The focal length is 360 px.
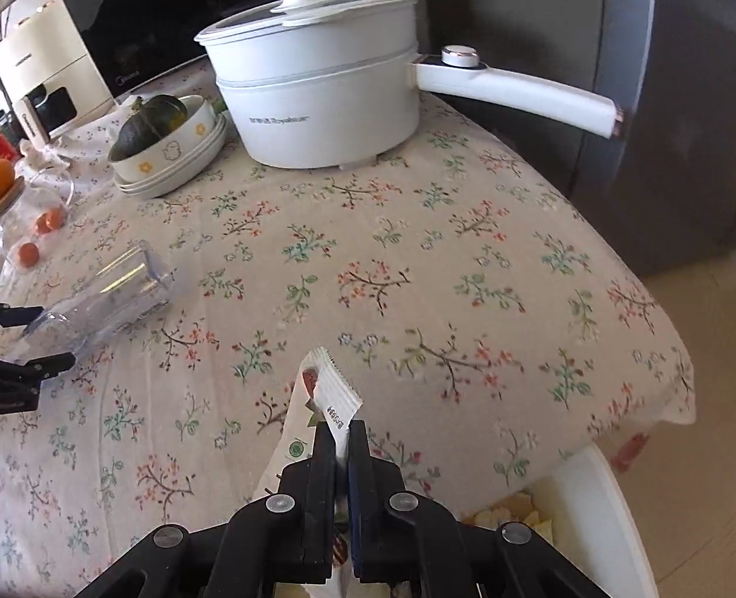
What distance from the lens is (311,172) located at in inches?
14.79

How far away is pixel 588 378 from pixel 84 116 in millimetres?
817

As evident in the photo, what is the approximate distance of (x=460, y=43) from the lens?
1.921ft

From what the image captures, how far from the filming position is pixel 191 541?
0.059 m

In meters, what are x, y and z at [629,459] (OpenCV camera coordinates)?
(0.281, 0.156, 0.279)

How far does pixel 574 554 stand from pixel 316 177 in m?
0.477

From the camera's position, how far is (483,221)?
0.303 meters

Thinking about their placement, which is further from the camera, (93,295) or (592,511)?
(93,295)

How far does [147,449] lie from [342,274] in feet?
0.665

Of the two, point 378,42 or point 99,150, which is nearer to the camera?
point 378,42

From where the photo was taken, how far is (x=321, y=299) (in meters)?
0.272

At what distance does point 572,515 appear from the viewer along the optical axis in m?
0.257

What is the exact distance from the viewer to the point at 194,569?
5.4 centimetres

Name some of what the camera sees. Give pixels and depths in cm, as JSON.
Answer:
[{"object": "snack wrapper", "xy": [324, 397], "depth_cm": 13.2}, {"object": "white bin", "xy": [603, 538], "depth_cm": 20.8}]

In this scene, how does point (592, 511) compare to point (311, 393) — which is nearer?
point (311, 393)

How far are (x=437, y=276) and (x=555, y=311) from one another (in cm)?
9.4

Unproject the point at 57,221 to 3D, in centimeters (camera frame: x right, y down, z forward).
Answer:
(-49.9, -14.7, 42.0)

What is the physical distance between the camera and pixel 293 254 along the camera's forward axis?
0.305 meters
